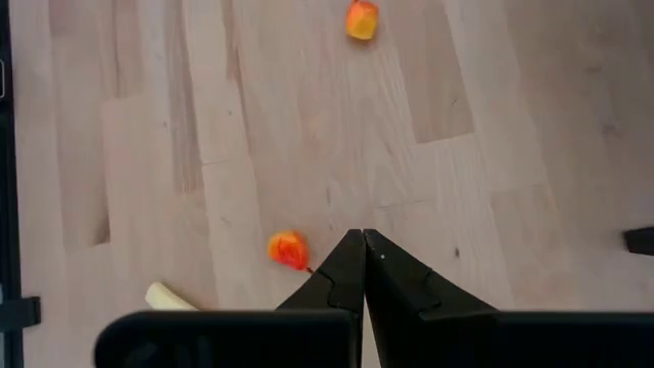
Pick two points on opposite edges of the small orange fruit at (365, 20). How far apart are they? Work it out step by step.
Physical size ≈ 2.6 cm
Opposite edges: (346, 17), (377, 23)
Size in pixels = sqrt((377 - 346)^2 + (23 - 17)^2) = 32 px
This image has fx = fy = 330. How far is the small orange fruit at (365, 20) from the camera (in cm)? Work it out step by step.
Distance from the camera = focal length * physical size / size in pixels = 330 * 2.6 / 32 = 26.8 cm
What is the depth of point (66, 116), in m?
0.317
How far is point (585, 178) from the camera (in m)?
0.257
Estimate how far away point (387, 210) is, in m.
0.272
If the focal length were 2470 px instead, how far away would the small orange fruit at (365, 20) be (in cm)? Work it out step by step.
Distance from the camera = focal length * physical size / size in pixels = 2470 * 2.6 / 32 = 200.7 cm
